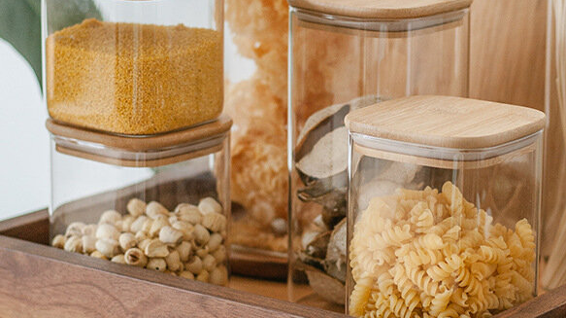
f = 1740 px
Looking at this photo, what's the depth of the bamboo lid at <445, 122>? 94.7 cm
